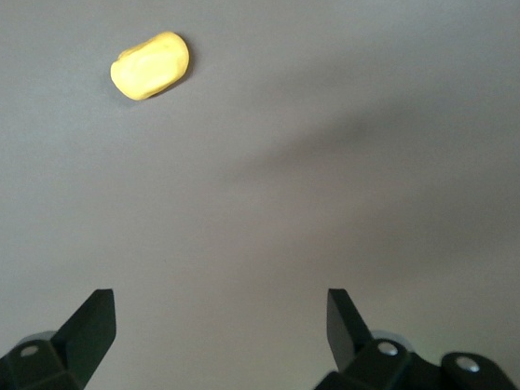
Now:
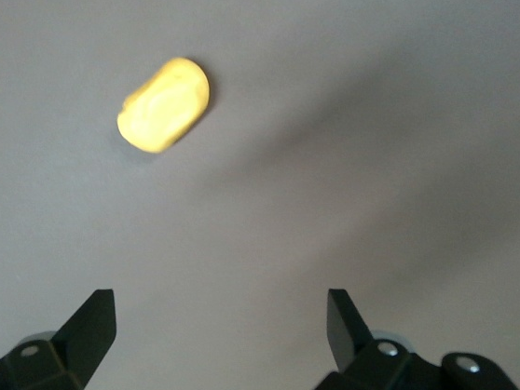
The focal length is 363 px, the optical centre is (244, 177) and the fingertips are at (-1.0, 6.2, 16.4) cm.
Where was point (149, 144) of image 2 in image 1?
[131, 92]
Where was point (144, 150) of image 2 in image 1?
[126, 96]
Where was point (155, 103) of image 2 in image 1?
[143, 62]
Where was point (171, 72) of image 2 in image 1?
[162, 41]
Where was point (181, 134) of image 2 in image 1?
[157, 91]
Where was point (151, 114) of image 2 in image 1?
[139, 69]
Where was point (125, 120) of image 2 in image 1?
[117, 68]
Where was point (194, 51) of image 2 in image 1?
[185, 30]
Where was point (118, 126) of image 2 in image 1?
[111, 71]
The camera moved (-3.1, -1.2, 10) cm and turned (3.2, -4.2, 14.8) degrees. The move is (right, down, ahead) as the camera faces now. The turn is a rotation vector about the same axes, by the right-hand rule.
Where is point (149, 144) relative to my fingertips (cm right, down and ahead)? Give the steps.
Match in image 1: (131, 92)
Lens distortion: small
Corrected for the turn = (131, 92) rotated by (-3.2, 4.2, -14.8) degrees = (145, 142)
Shift in x = 145 - 149 = -4 px, too small to triangulate
Estimated depth ≈ 33.3 cm
Right of the camera = (x - centre x) · depth / focal length = (149 - 244) · 33.3 / 363 = -8.7 cm
Down from the camera = (y - centre y) · depth / focal length = (144 - 177) · 33.3 / 363 = -3.0 cm
From the fingertips = (right, down, depth) - fingertips = (-8.7, -3.0, 33.3) - (-1.0, 6.2, 16.4) = (-7.7, -9.2, 16.9) cm
Would closing now pinch that exact spot? no
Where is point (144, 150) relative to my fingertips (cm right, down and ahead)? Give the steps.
Match in image 1: (126, 96)
Lens distortion: small
Corrected for the turn = (126, 96) rotated by (-3.2, 4.2, -14.8) degrees = (142, 147)
Shift in y = 147 - 150 = -3 px, too small to triangulate
Estimated depth ≈ 34.2 cm
Right of the camera = (x - centre x) · depth / focal length = (144 - 244) · 34.2 / 363 = -9.4 cm
Down from the camera = (y - centre y) · depth / focal length = (150 - 177) · 34.2 / 363 = -2.5 cm
From the fingertips = (right, down, depth) - fingertips = (-9.4, -2.5, 34.2) - (-1.0, 6.2, 16.4) = (-8.4, -8.7, 17.8) cm
Would closing now pinch that exact spot? no
